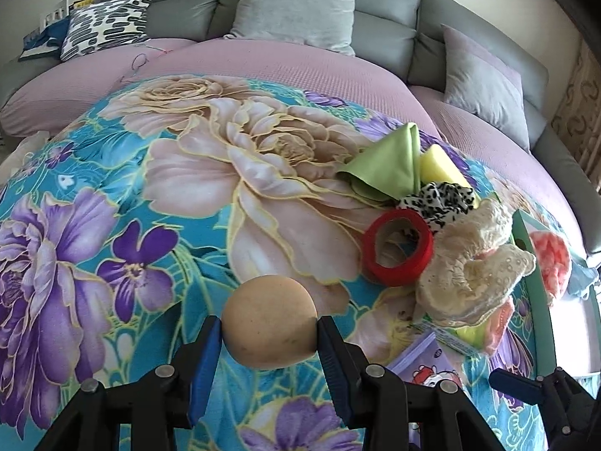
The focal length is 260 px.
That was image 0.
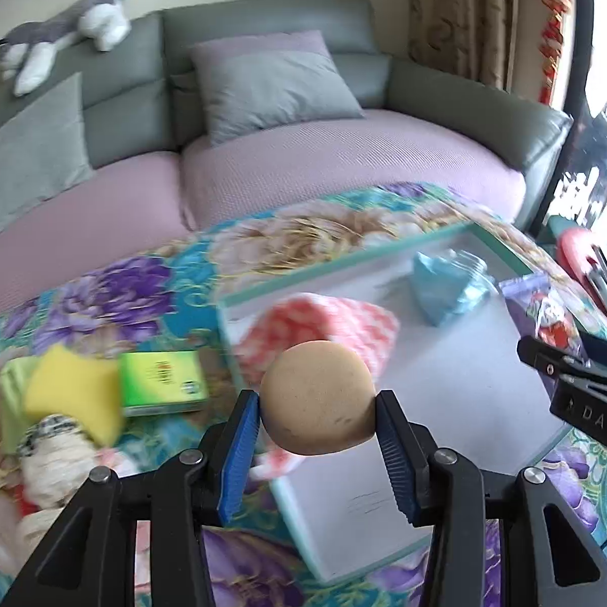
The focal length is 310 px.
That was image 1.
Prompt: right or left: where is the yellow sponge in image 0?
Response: right

